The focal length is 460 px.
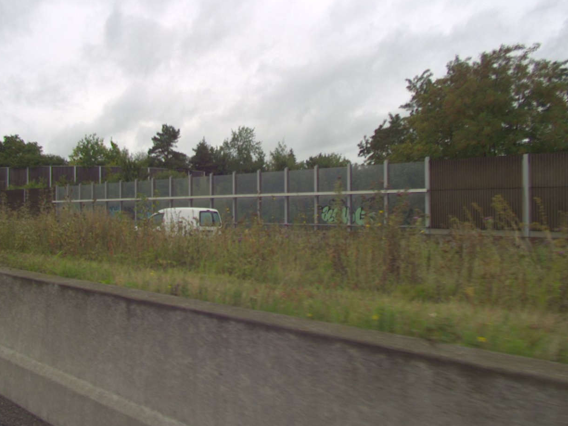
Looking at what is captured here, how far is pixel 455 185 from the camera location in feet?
74.5

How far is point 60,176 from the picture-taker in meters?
70.5

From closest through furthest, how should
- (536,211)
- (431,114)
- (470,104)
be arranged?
(536,211), (470,104), (431,114)

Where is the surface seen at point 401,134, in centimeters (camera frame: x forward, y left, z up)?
(4436, -1051, 700)

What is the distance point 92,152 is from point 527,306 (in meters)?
77.7

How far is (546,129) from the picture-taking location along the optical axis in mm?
27594

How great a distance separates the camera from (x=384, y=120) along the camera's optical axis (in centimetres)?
4119

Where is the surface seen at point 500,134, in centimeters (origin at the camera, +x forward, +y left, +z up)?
(2905, -1242, 445)

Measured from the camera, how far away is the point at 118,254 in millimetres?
6251

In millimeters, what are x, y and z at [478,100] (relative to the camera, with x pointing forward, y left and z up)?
(28042, -10841, 6235)

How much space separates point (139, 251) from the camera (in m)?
6.53

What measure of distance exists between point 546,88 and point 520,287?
2864 centimetres

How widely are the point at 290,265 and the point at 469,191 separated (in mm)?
19265

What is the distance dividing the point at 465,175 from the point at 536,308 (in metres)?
20.6

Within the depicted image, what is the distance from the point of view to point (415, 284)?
3.90 meters

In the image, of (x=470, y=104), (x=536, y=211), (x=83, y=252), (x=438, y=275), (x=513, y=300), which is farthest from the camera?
(x=470, y=104)

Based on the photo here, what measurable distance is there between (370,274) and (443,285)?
2.51ft

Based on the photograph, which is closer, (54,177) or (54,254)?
(54,254)

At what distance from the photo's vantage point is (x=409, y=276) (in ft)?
12.9

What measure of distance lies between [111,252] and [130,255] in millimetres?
373

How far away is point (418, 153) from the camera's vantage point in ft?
103

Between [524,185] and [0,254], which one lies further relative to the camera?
[524,185]
